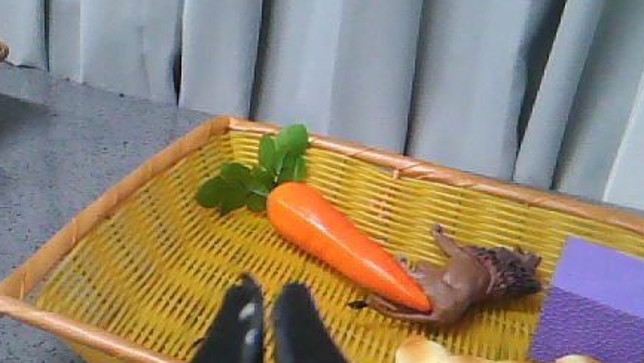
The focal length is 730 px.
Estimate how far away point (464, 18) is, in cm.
67.5
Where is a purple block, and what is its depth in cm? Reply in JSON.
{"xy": [604, 302], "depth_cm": 40.8}
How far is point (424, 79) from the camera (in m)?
0.713
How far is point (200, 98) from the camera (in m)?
0.769
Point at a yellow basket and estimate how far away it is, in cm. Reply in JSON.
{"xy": [131, 283], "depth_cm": 45.1}
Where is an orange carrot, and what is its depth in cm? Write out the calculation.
Location: (304, 216)
Edge pixels: (273, 190), (411, 308)
Span in the image = √((411 - 273)² + (308 - 190)²) = 182 px
Physical span ≈ 13.2 cm
Depth = focal length · physical span / span in the image = 730 · 13.2 / 182 = 52.9 cm
